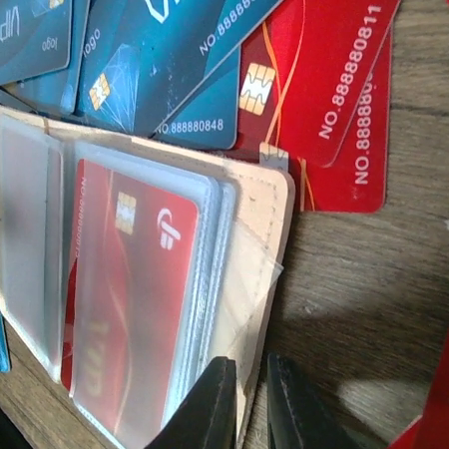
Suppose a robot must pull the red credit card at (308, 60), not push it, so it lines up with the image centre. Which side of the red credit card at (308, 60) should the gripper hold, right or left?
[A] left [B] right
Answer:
[A] left
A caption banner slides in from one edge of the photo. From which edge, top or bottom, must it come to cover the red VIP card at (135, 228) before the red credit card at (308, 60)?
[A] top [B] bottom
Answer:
[B] bottom
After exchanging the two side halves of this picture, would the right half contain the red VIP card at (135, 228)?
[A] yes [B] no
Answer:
[A] yes
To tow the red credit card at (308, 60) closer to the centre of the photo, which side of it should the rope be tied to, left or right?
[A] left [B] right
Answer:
[A] left
